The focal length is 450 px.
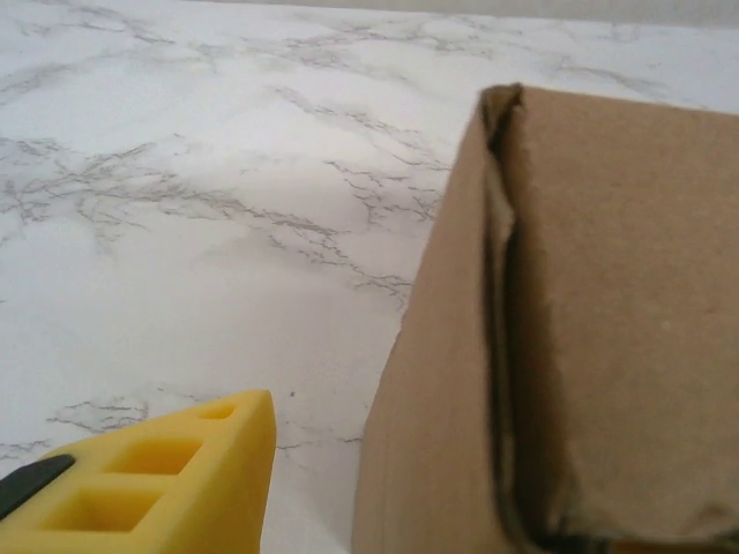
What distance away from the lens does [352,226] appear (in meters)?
0.245

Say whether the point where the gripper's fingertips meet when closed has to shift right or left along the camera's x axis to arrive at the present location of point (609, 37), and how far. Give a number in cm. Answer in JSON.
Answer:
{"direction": "right", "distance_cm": 20.5}

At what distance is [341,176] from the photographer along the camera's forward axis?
265mm

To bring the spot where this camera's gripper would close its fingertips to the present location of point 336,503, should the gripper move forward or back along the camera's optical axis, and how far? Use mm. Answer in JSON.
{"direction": "forward", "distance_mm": 76}

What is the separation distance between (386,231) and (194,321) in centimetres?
10.7

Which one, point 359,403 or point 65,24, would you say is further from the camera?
point 65,24

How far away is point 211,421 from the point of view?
76 millimetres

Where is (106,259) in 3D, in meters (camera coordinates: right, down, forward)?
(-0.129, -0.008, 0.222)

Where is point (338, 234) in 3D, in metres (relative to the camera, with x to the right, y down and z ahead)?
(-0.015, -0.021, 0.241)

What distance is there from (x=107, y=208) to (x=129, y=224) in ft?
0.058

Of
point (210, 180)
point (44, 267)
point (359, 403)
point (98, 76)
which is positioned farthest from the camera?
point (98, 76)

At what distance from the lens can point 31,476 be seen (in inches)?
2.37

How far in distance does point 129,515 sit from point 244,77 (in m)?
0.305

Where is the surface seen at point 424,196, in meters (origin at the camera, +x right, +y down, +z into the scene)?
(0.033, -0.045, 0.262)

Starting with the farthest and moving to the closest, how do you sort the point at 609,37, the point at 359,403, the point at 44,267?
1. the point at 609,37
2. the point at 44,267
3. the point at 359,403

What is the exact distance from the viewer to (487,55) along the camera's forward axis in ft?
1.148

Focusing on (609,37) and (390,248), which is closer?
(390,248)

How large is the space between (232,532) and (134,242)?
0.642 ft

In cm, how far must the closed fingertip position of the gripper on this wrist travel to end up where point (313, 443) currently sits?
9.8

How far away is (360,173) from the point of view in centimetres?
26.8

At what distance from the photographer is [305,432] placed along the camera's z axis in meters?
0.184

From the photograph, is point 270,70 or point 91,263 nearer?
point 91,263

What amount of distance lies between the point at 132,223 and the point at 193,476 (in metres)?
0.207

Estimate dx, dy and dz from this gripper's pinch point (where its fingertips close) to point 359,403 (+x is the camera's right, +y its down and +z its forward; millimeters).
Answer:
(-4, 25, 97)

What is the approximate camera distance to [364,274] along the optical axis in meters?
0.229

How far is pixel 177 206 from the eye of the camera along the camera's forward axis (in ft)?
0.798
